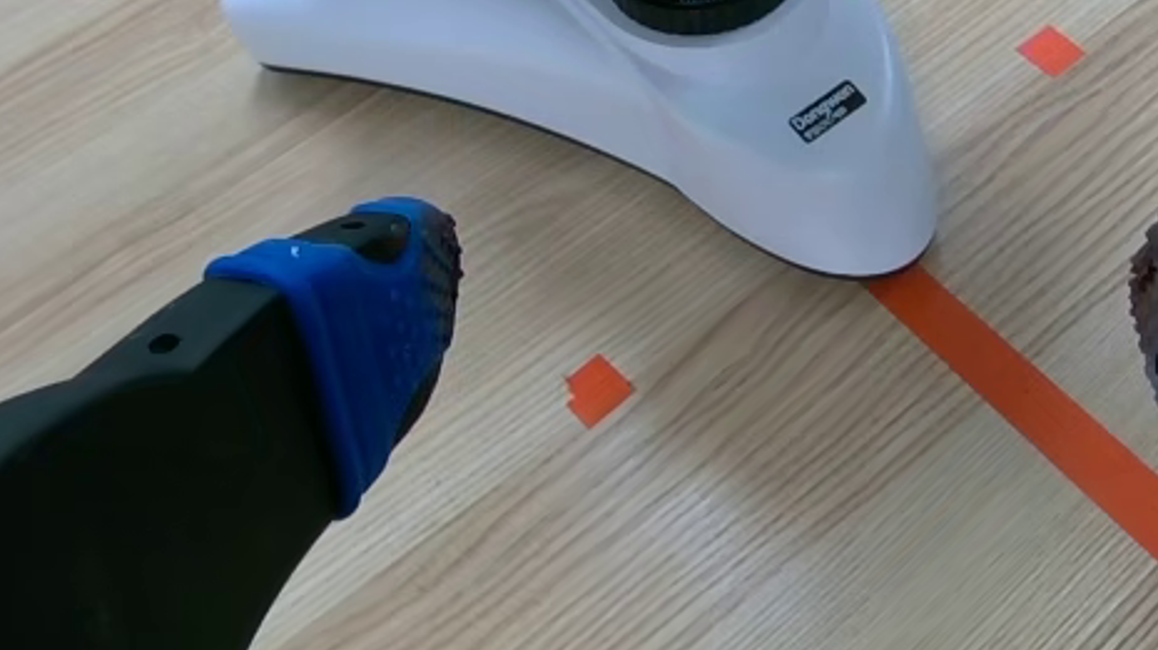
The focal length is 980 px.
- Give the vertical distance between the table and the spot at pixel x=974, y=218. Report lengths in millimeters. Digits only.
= 0
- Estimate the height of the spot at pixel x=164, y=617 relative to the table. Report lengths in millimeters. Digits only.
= 214
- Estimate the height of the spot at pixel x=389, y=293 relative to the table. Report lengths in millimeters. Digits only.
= 204
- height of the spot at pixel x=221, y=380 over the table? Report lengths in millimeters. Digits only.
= 220
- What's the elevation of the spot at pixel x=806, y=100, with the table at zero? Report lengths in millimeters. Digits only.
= 58
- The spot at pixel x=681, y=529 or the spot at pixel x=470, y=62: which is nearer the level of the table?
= spot at pixel x=681, y=529
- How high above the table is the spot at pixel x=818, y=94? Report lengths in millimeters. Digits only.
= 57
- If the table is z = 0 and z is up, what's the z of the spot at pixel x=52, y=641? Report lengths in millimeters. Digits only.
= 224
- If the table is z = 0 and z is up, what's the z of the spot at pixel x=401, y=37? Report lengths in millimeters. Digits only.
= 44
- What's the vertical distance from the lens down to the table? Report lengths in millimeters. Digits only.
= 290
